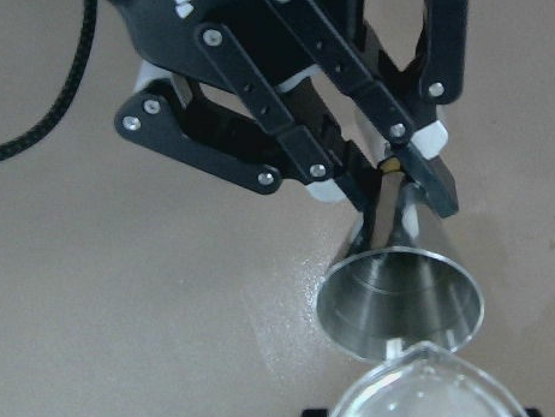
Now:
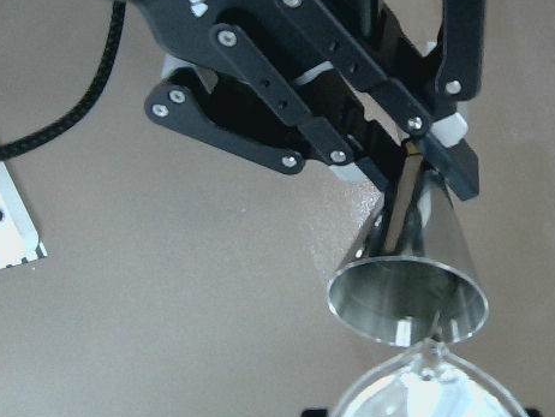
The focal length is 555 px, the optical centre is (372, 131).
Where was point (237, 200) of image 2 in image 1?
[175, 269]
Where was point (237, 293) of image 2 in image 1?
[169, 376]
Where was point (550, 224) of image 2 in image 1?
[498, 283]
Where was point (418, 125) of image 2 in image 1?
moved
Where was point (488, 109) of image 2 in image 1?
hidden
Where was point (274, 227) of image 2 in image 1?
[214, 298]
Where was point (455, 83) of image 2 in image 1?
moved
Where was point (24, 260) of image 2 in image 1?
out of view
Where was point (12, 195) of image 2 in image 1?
out of view
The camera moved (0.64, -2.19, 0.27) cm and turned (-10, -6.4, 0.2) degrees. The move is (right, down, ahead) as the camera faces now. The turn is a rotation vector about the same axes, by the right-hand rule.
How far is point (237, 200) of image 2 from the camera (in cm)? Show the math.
In image 1: (175, 269)
Lens distortion: small
Corrected for the turn = (175, 269) rotated by (10, 6.4, -0.2) degrees = (247, 167)
Disparity in y = 167 - 200 = -33 px
Pixels from centre = 167 - 131 = 36 px
Depth = (focal length * move down - pixels from centre * move ahead) / disparity = (555 * (-2.19) - 36 * 0.27) / (-33) = (-1215.45 - 9.72) / (-33) = -1225.17 / (-33) = 37.1 cm
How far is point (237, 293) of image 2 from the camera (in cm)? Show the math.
In image 1: (169, 376)
Lens distortion: small
Corrected for the turn = (169, 376) rotated by (10, 6.4, -0.2) degrees = (247, 262)
Disparity in y = 262 - 293 = -31 px
Pixels from centre = 262 - 131 = 131 px
Depth = (focal length * move down - pixels from centre * move ahead) / disparity = (555 * (-2.19) - 131 * 0.27) / (-31) = (-1215.45 - 35.37) / (-31) = -1250.82 / (-31) = 40.3 cm
